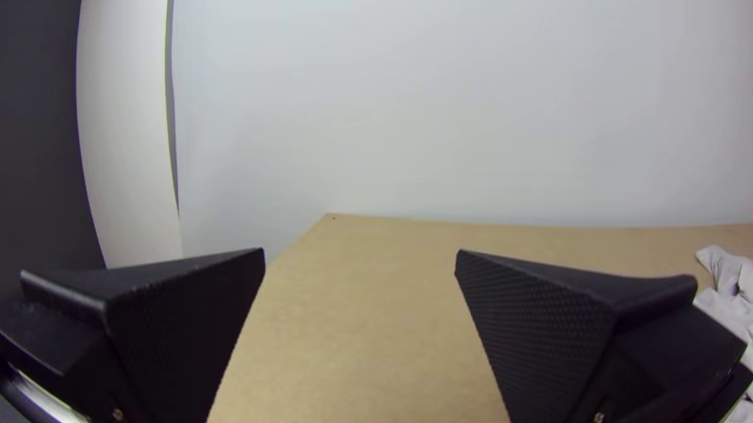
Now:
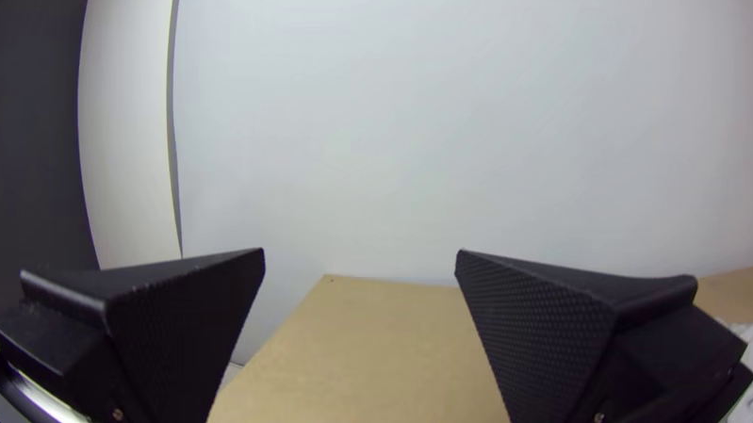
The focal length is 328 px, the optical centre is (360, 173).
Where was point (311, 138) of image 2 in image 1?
[310, 71]
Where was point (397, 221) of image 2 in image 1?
[401, 154]
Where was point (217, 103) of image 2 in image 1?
[215, 46]
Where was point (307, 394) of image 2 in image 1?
[301, 325]
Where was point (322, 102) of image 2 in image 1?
[322, 35]
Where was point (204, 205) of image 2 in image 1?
[200, 152]
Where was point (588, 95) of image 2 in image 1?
[591, 27]
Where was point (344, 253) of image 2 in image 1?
[345, 191]
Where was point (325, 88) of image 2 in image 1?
[325, 21]
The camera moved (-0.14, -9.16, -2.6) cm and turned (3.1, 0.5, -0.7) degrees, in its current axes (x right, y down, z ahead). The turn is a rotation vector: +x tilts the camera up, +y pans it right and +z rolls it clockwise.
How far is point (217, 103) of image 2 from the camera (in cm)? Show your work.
In image 1: (215, 46)
Lens distortion: too large to triangulate
Depth ≈ 66.2 cm
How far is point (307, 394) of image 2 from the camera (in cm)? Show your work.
In image 1: (301, 325)
Lens distortion: too large to triangulate
Depth ≈ 31.3 cm
